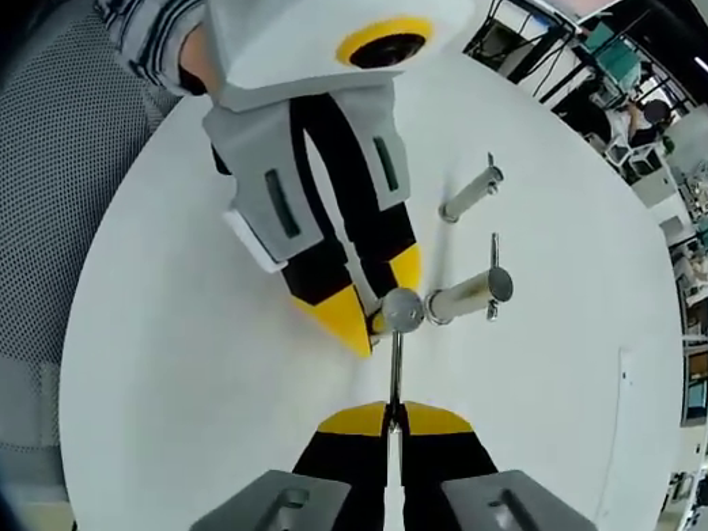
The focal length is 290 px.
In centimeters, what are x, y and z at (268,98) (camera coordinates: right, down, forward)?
(-3.0, -5.6, 8.2)

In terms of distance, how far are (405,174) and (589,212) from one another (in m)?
0.37

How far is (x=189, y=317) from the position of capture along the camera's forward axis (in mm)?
149

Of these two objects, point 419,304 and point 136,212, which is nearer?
point 419,304

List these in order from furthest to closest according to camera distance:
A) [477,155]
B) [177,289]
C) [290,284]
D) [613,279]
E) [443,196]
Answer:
1. [613,279]
2. [477,155]
3. [443,196]
4. [177,289]
5. [290,284]

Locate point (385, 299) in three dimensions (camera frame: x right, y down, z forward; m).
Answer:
(0.013, 0.014, 0.118)

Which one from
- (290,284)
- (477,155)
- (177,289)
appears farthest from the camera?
(477,155)

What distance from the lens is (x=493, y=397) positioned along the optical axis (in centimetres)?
18.4

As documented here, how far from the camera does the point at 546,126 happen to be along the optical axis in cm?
36.2

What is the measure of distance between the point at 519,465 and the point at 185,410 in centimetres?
25.6

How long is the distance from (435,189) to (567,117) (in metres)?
2.22

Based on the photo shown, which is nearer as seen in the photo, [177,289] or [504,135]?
[177,289]

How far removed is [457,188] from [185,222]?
0.721 ft

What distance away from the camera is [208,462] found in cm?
12.3

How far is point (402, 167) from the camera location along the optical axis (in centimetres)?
13.1

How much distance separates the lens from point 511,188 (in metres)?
0.27

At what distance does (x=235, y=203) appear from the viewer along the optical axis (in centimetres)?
9.3

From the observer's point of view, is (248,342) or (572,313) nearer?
(248,342)

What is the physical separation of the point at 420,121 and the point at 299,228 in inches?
8.51

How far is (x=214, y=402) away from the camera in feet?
0.45

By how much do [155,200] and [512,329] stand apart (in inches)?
11.53

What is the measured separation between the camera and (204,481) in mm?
117

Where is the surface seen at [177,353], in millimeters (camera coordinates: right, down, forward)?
(-105, 50, 140)
